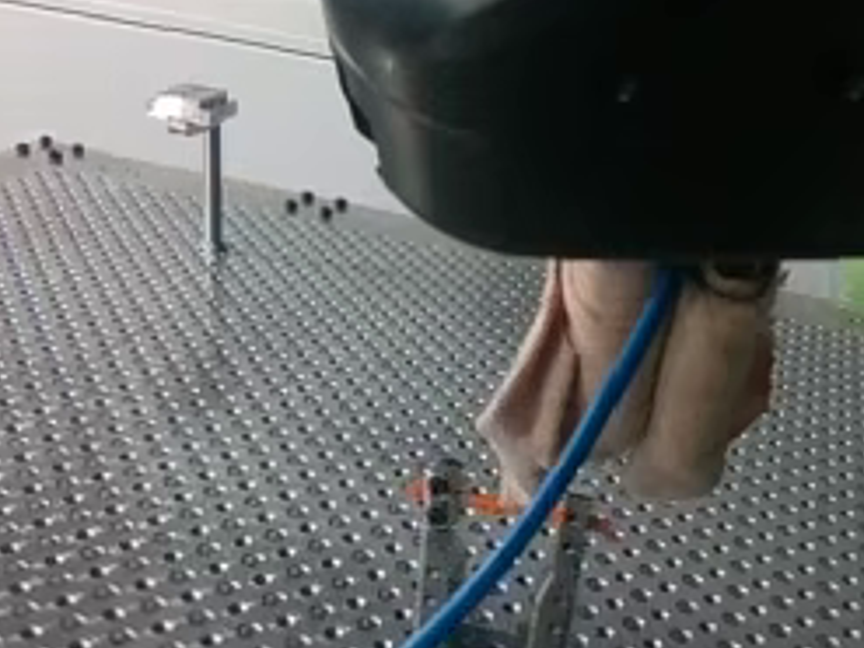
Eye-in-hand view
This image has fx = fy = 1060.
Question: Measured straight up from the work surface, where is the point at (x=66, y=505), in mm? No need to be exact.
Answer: 0 millimeters

